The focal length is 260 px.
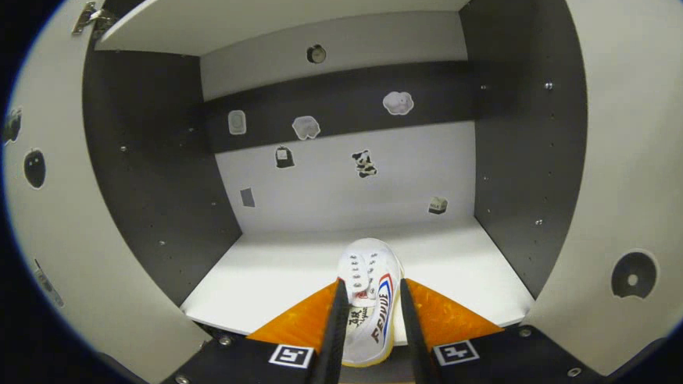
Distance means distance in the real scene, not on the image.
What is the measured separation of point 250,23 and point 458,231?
527mm

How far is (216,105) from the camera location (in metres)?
0.394

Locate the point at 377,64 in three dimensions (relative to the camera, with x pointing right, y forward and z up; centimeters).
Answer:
(5.1, 33.4, 22.4)

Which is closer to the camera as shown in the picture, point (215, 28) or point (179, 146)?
point (215, 28)

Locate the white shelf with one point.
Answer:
(273, 276)

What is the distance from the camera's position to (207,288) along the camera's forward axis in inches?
13.64

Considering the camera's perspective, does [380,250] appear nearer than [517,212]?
No

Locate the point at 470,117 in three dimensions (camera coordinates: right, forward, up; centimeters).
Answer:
(21.3, 35.3, 13.8)

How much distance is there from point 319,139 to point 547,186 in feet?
1.115

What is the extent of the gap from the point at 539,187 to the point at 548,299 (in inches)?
5.37

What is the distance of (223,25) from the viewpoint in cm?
25.3

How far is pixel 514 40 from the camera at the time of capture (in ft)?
0.547

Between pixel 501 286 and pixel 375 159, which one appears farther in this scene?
pixel 375 159

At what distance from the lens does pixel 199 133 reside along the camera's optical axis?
1.303 ft

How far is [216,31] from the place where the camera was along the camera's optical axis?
269 millimetres

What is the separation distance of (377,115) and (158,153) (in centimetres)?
35.7

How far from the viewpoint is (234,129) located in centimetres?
41.0

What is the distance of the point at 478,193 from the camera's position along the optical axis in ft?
1.303
